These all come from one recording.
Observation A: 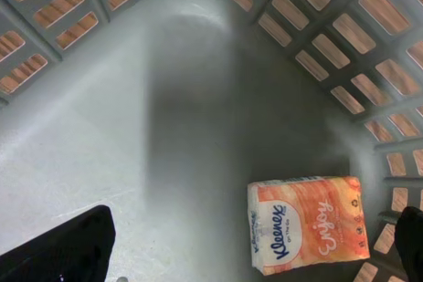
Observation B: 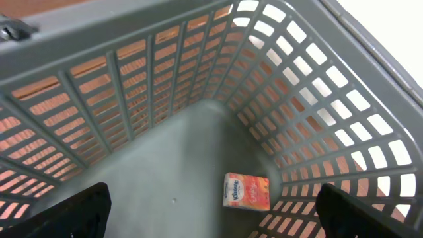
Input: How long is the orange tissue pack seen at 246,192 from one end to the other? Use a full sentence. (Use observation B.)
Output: Measured end to end, the orange tissue pack seen at 246,192 is approximately 77 mm.
